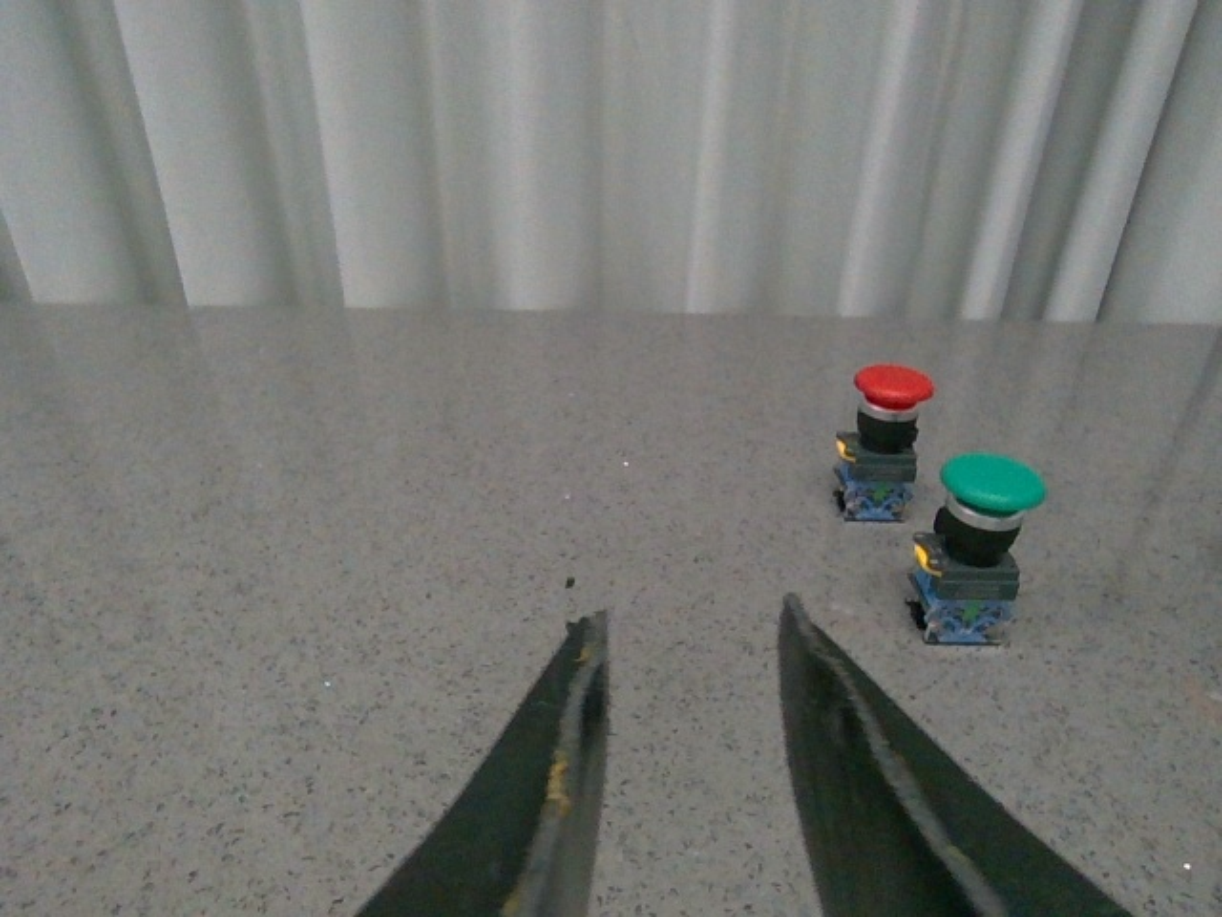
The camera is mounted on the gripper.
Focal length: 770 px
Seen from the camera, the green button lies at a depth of 294 mm.
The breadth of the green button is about 37 mm.
